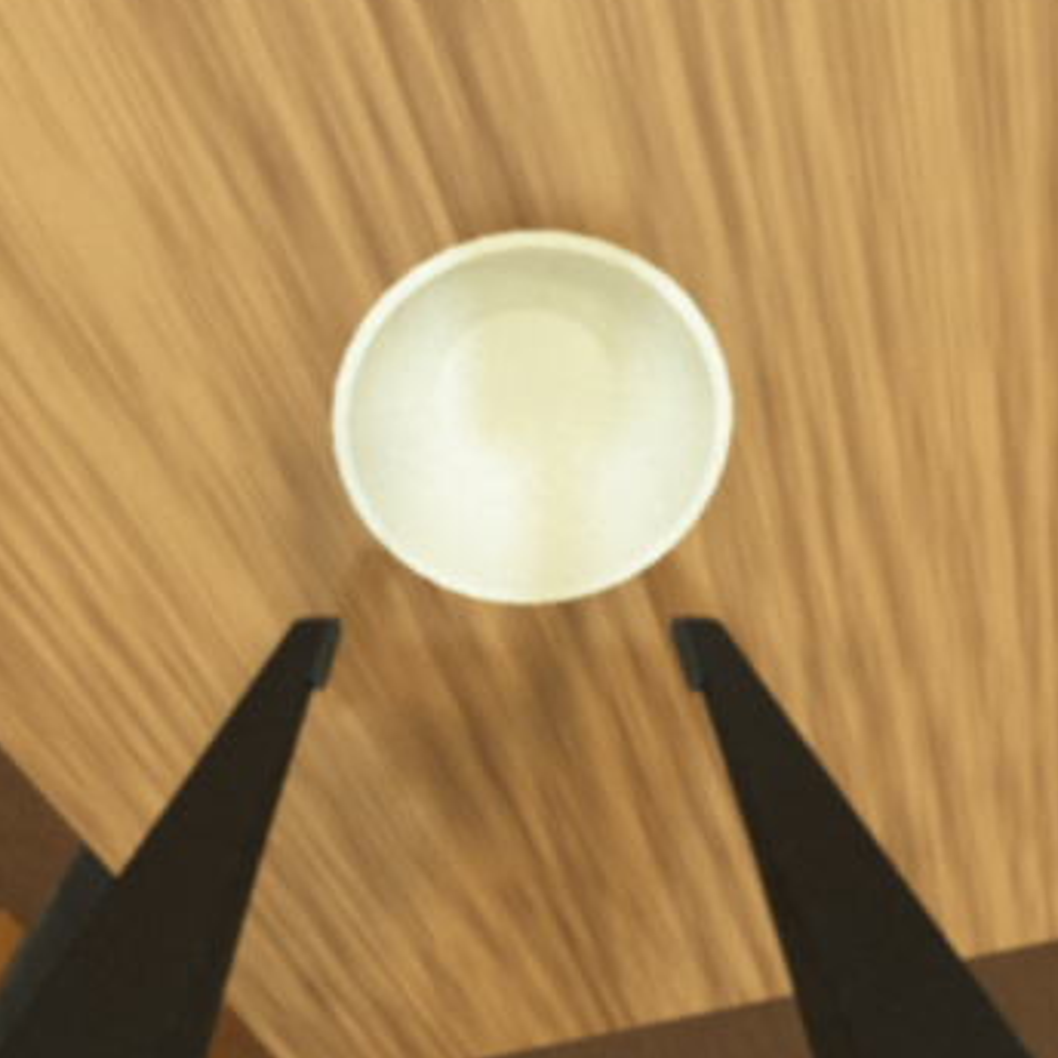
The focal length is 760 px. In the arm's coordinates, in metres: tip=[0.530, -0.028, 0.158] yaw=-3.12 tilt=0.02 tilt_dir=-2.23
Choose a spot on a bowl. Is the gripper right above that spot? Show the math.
Bowl: pixel (530, 416)
Going straight down, the gripper lands at: (500, 476)
Gap right in the picture ~ 0.008 m
Gap up in the picture ~ 0.018 m
Picture right, in the arm's axes = (cos(yaw), sin(yaw)) = (cos(-3.12), sin(-3.12)) = (-1.000, -0.022)
Picture up, in the arm's axes = (-sin(yaw), cos(yaw)) = (0.022, -1.000)
Move = gap right * picture right + gap up * picture up = 0.008 * (-1.000, -0.022) + 0.018 * (0.022, -1.000) = (-0.008, -0.018) m
Target = tip + move = (0.530, -0.028) + (-0.008, -0.018) = (0.522, -0.046) m
Length of the move = sqrt((-0.008)**2 + (-0.018)**2) = 0.01970 m
Lined up (within 0.02 m)? 0.01970 < 0.02, so yes
